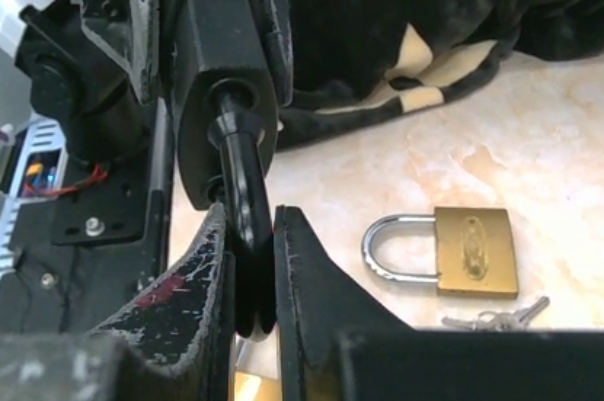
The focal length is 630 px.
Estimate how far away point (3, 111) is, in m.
0.588
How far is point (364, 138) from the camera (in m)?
0.520
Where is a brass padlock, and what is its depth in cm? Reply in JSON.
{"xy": [476, 265], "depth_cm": 41.0}
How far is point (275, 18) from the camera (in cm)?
17.8
